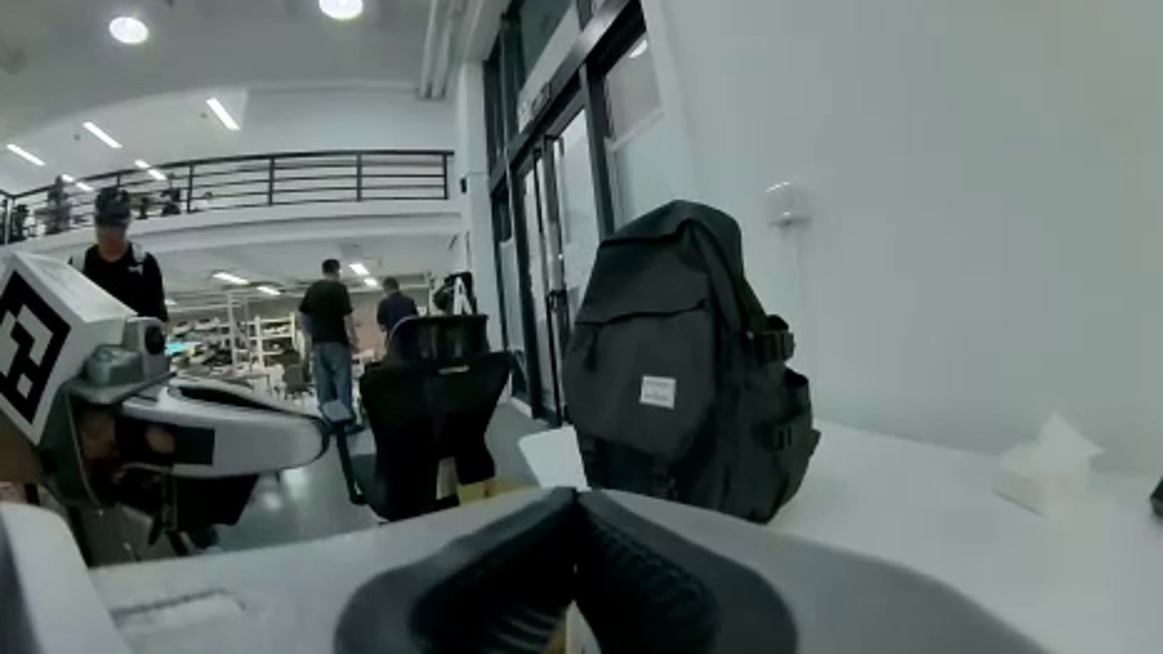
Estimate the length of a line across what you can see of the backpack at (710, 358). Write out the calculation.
Physical size ≈ 30.6 cm
Edges: (572, 327), (806, 381)
Size in pixels = √((806 − 572)² + (381 − 327)²) = 240 px
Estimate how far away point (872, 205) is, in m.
0.63
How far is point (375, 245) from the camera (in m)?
5.51
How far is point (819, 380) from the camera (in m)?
0.77
